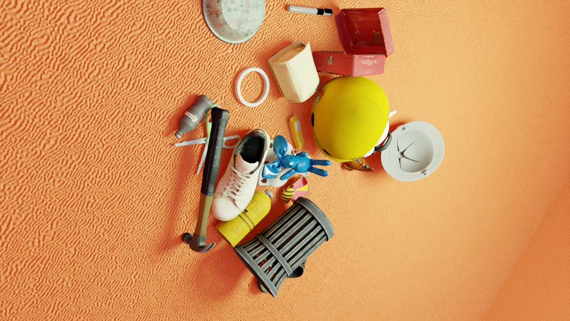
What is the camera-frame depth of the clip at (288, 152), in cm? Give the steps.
Edge pixels: (261, 173), (309, 173)
True span across the view ~ 12.7 cm
Span in the image = 309 - 261 = 48 px
Focal length ~ 410 px
Distance from the camera = focal length * true span / span in the image = 410 * 12.7 / 48 = 108.5 cm
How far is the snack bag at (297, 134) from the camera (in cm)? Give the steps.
Edge pixels: (292, 115), (301, 149)
True span across the view ~ 9.3 cm
Span in the image = sqrt((301 - 292)**2 + (149 - 115)**2) = 35 px
Distance from the camera = focal length * true span / span in the image = 410 * 9.3 / 35 = 108.9 cm
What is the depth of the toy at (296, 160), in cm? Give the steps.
Edge pixels: (265, 164), (331, 163)
True span across the view ~ 16.4 cm
Span in the image = sqrt((331 - 265)**2 + (164 - 163)**2) = 66 px
Distance from the camera = focal length * true span / span in the image = 410 * 16.4 / 66 = 101.9 cm
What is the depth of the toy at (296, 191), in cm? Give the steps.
Edge pixels: (283, 201), (307, 181)
True span across the view ~ 8.7 cm
Span in the image = sqrt((307 - 283)**2 + (201 - 181)**2) = 31 px
Distance from the camera = focal length * true span / span in the image = 410 * 8.7 / 31 = 115.1 cm
